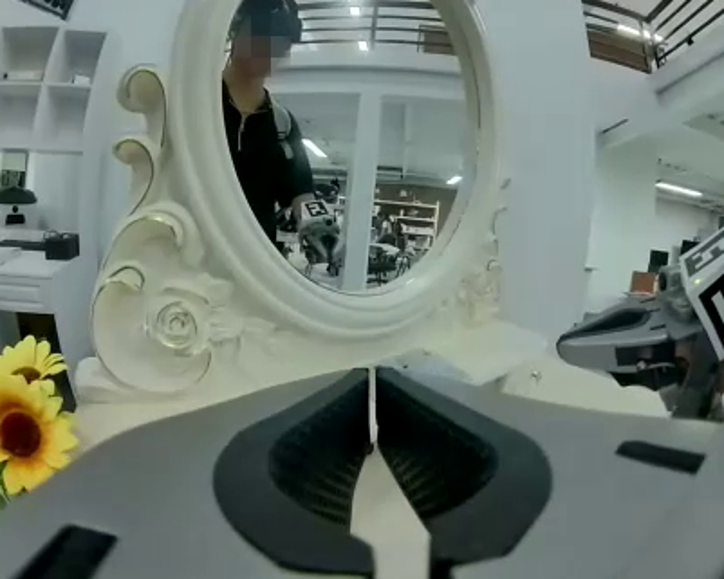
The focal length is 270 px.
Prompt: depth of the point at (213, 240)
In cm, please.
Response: 23.3 cm

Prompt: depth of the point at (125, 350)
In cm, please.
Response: 21.7 cm

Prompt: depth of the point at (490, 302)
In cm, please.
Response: 56.0 cm

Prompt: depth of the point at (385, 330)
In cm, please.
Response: 39.0 cm

